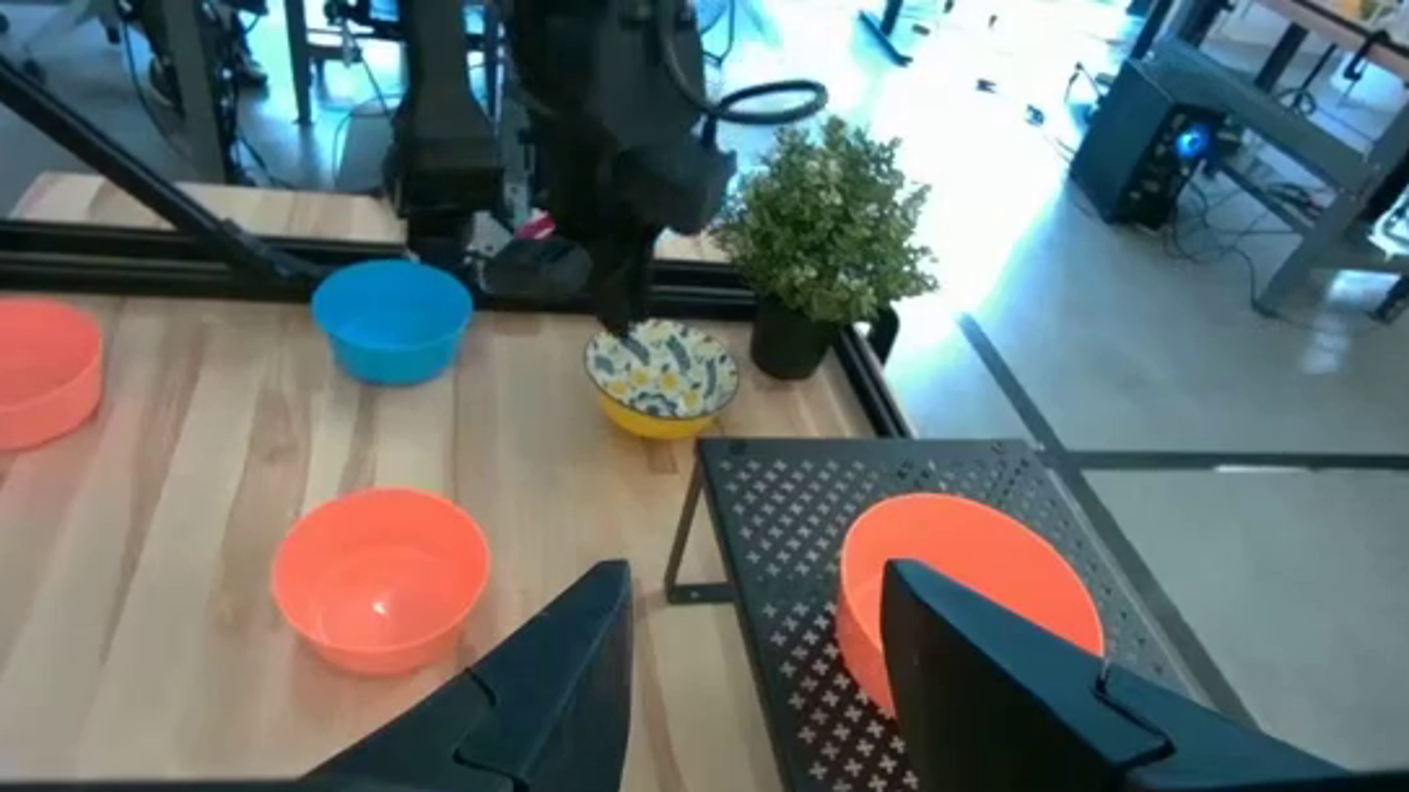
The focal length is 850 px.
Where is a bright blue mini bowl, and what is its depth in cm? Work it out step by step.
Position in the image: (393, 307)
Edge pixels: (317, 321), (468, 321)
Size in pixels = 468 - 317 = 151 px
Real size ≈ 11.3 cm
Depth = focal length * real size / size in pixels = 850 * 11.3 / 151 = 63.6 cm
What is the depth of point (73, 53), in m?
2.687
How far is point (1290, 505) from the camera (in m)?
2.331
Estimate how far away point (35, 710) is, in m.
0.434
